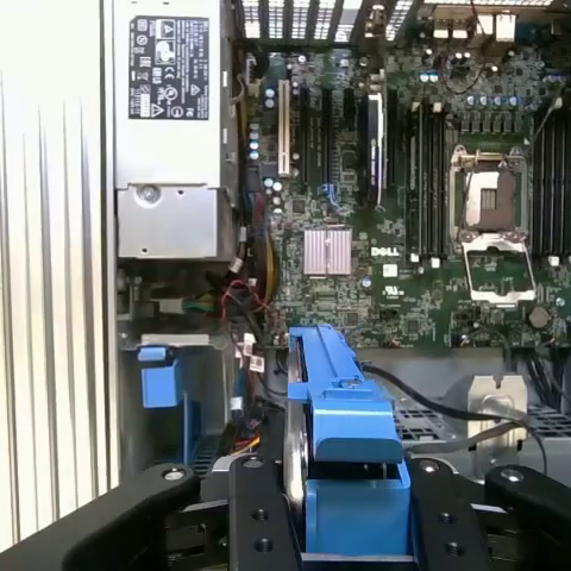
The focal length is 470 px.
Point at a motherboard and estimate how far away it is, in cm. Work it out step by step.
Position in the image: (413, 173)
Edges: (410, 45), (415, 346)
Size in pixels = sqrt((415 - 410)^2 + (346 - 45)^2) = 301 px
Actual size ≈ 28.7 cm
Distance = focal length * actual size / size in pixels = 470 * 28.7 / 301 = 44.8 cm
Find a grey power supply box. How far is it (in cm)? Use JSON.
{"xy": [175, 119], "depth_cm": 29.1}
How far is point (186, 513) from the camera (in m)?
0.093
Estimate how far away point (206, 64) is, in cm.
29.1
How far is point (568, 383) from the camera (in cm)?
47.0
